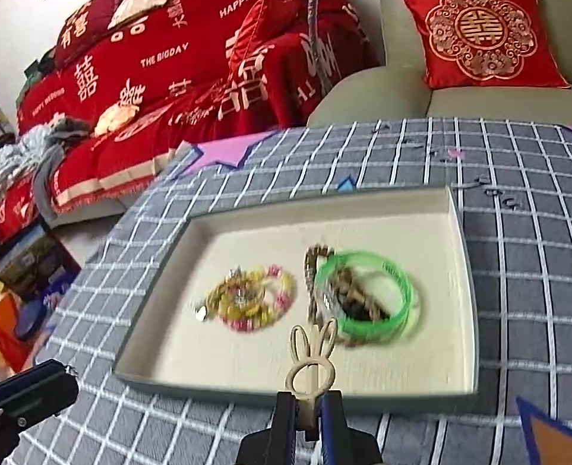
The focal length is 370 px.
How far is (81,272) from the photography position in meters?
0.490

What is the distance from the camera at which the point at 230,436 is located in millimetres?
234

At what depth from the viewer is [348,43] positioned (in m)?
1.265

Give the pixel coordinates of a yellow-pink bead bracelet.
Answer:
(255, 296)

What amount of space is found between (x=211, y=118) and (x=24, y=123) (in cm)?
221.3

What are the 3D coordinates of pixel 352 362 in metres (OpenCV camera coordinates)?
(0.048, 0.093, 0.248)

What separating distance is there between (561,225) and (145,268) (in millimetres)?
470

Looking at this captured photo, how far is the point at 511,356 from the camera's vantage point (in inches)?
8.27

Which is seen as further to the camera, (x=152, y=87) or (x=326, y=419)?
(x=152, y=87)

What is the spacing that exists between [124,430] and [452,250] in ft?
1.092

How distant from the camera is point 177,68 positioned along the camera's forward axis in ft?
5.251

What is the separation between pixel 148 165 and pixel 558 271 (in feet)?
4.231

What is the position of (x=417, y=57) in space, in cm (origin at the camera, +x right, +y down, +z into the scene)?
(37.5, -54.4, 96.1)

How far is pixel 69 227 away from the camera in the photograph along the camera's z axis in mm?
1911

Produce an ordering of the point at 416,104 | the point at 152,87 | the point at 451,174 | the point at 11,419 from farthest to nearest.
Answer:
the point at 152,87 > the point at 416,104 > the point at 451,174 > the point at 11,419

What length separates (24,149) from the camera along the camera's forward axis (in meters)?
2.102

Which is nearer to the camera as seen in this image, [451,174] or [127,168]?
[451,174]

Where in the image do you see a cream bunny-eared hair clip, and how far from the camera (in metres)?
(312, 361), 0.131 metres

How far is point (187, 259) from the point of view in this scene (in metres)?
0.401
